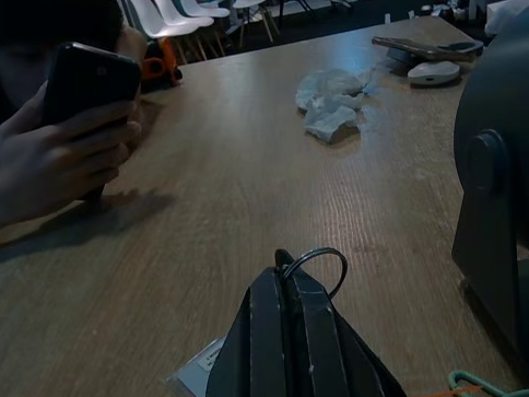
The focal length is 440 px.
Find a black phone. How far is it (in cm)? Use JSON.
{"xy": [90, 77], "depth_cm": 38.5}
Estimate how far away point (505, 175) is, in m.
0.17
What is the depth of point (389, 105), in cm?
50.6
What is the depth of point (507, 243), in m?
0.18
